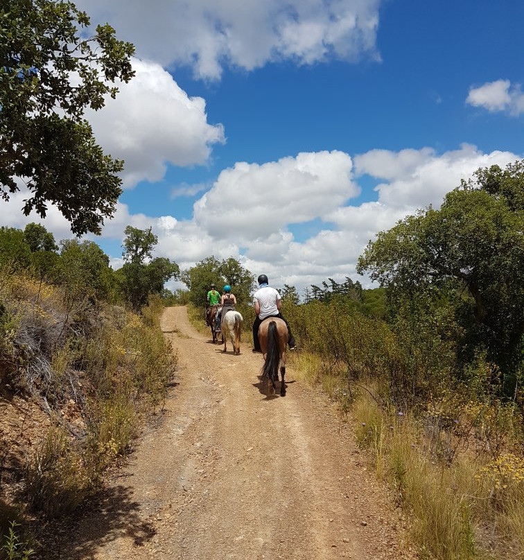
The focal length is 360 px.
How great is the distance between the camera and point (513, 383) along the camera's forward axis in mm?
11672

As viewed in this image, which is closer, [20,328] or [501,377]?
[20,328]

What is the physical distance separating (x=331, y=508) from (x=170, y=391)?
536cm

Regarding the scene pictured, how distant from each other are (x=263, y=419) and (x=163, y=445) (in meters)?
1.85

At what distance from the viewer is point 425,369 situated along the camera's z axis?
6.50m

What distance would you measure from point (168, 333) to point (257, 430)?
15.0 meters

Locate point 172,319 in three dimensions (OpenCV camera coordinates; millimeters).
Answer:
(-7459, 3279, 30109)

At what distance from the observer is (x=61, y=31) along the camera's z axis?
3.68 metres

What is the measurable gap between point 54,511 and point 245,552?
226 cm

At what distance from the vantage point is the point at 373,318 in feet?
31.6

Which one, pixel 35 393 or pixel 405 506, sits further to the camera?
pixel 35 393

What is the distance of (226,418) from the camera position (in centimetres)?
698

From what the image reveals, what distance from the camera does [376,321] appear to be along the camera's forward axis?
9.09 meters

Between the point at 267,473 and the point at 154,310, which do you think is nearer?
the point at 267,473

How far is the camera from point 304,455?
541cm

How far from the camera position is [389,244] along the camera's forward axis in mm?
15289

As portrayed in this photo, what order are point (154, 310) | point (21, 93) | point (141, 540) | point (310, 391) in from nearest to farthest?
point (21, 93)
point (141, 540)
point (310, 391)
point (154, 310)

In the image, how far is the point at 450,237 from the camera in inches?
551

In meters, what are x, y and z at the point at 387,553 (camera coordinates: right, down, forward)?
(1.23, 2.67, 3.51)

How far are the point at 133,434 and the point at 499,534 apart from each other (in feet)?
17.4

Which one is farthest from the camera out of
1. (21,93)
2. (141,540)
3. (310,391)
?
(310,391)

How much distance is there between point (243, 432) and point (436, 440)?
3076 mm

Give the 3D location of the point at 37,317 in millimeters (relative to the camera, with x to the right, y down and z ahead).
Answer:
(-4431, 733, 7105)
